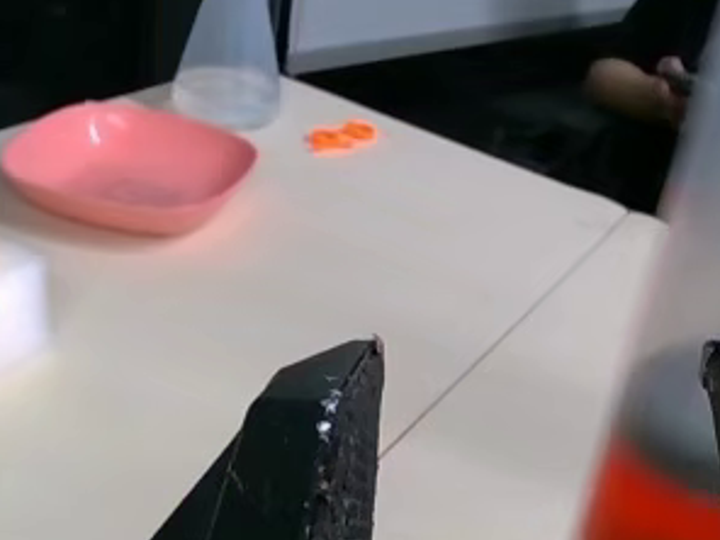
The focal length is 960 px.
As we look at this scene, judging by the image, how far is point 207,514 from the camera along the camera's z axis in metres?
0.071

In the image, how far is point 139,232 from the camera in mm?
602

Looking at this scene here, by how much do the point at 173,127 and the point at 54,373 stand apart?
255 mm

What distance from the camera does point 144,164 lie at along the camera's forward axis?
680mm

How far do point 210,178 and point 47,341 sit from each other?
0.686 feet

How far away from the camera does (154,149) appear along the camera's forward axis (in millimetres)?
686

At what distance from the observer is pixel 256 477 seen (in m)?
0.073

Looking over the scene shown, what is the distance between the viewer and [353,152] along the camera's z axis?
0.778m

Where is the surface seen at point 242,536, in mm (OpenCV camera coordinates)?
(-8, 19, 68)

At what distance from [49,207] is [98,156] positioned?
8.0 centimetres

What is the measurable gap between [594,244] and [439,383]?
240 mm

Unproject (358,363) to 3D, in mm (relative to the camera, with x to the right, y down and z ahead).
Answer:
(0, 9, 92)

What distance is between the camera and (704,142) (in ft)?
0.523

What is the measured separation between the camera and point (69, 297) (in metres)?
0.544

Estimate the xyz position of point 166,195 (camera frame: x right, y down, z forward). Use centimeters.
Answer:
(-12.8, -4.9, 66.3)

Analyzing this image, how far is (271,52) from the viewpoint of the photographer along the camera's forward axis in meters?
0.786
